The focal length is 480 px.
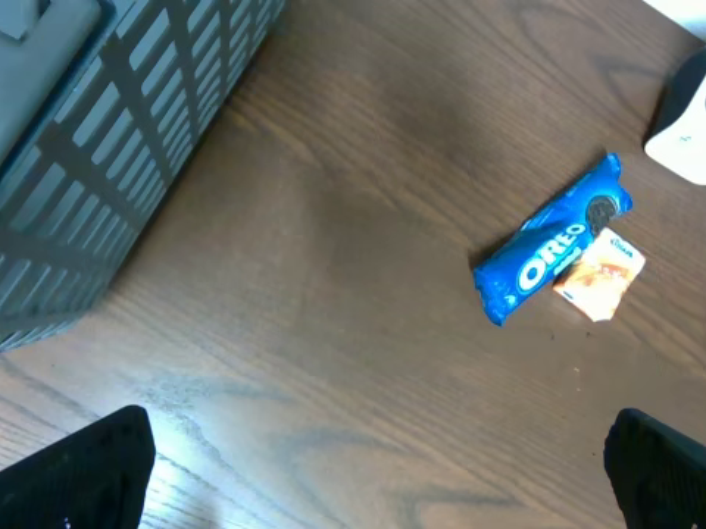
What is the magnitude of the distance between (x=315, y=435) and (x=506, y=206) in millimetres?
263

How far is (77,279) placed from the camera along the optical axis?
0.912 feet

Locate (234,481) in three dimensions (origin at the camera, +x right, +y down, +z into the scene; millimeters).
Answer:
(-90, 165, 366)

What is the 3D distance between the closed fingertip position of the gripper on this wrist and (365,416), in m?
0.309

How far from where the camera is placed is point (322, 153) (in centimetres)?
41.2

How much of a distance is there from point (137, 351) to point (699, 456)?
36.8 cm

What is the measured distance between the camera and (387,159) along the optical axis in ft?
1.385

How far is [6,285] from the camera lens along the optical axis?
0.640ft

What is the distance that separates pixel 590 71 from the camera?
0.476 meters

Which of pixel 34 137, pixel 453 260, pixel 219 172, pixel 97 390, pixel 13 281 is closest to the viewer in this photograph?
pixel 34 137

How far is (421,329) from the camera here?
40.8 cm

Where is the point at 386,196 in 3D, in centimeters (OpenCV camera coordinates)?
(2.9, -6.0, 41.8)

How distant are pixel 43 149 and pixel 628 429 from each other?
7.26 inches

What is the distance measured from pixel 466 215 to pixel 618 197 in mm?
139

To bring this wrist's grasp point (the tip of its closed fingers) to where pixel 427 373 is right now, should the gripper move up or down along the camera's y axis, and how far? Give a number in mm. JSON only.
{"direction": "down", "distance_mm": 59}

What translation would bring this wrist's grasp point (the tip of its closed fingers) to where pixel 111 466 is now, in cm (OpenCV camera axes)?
(-4.8, 0.3, -0.7)

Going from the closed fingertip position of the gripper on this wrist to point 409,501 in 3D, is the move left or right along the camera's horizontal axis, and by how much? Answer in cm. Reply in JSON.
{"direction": "right", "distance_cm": 4.3}

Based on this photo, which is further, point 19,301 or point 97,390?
point 97,390

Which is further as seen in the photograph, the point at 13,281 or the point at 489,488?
the point at 489,488

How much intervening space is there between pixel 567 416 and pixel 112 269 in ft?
1.304

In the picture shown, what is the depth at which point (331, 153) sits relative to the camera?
0.413 m

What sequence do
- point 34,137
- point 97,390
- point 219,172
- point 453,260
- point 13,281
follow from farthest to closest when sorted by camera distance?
1. point 453,260
2. point 219,172
3. point 97,390
4. point 13,281
5. point 34,137

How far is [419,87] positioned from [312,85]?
3.89 inches

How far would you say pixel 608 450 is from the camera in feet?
0.309

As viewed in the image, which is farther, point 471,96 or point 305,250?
point 471,96

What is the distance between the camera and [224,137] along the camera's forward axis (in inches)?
15.68

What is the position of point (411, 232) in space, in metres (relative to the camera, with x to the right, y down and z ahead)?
(0.051, -0.028, 0.418)
